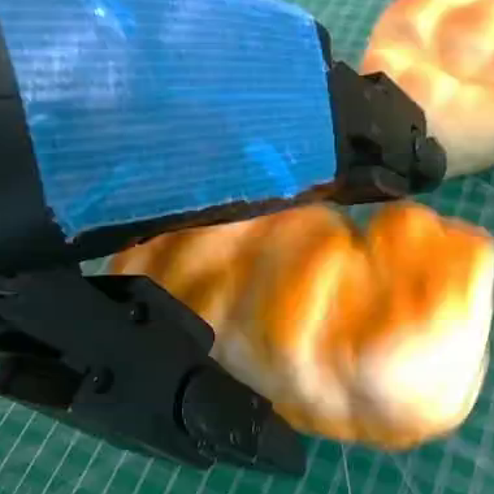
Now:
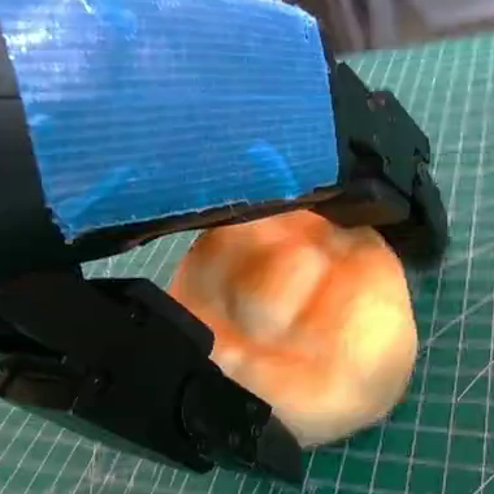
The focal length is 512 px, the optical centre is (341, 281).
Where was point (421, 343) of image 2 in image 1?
out of view
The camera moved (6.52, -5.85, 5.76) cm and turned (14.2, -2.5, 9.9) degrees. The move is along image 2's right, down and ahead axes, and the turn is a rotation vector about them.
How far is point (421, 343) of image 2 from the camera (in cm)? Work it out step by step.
Same point in image 1: out of view, so can't triangulate
Estimated depth ~ 16.1 cm
